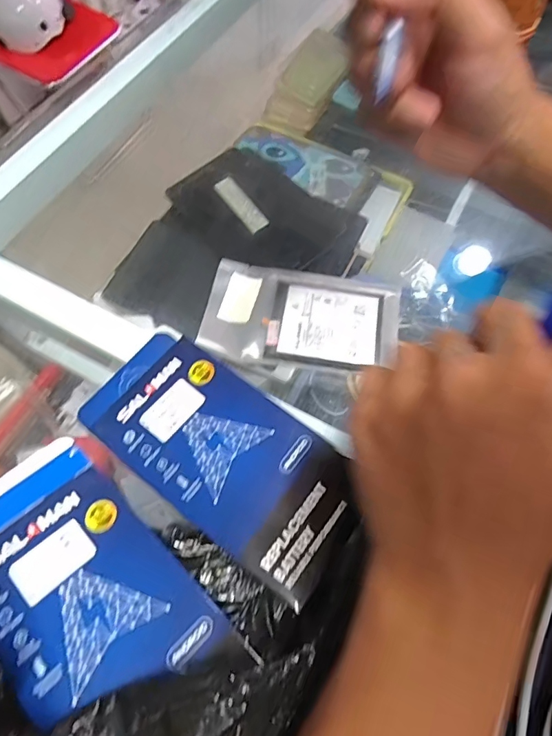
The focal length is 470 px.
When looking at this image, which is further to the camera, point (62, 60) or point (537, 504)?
point (62, 60)

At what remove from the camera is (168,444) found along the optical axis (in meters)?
0.285

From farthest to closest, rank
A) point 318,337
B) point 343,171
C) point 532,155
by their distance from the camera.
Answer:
point 343,171 → point 318,337 → point 532,155

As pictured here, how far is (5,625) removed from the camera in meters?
0.231

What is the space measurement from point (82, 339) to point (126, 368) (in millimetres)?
48

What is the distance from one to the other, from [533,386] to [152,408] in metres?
0.215

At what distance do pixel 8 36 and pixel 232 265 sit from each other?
1.403 meters

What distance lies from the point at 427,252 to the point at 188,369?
1.618 feet

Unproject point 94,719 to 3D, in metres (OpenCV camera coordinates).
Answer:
(-0.078, 0.151, 0.210)

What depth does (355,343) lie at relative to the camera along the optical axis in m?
0.327

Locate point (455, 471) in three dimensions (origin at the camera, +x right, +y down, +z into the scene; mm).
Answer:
(62, 35, 159)

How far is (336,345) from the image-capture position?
1.069 feet

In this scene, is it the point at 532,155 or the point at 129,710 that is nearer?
the point at 129,710

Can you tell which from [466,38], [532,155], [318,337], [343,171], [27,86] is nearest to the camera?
[466,38]

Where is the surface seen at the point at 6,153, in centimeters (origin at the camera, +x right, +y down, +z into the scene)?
(-92.9, -74.4, 162.1)

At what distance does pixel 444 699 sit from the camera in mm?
147

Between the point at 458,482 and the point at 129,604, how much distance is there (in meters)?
0.177

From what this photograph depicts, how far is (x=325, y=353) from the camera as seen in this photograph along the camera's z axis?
1.060 ft

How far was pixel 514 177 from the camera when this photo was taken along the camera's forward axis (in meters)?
0.273

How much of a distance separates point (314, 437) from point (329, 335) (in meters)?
0.079

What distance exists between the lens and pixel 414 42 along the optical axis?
0.213 m

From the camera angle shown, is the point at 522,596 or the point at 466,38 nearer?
the point at 522,596

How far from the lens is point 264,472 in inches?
11.00
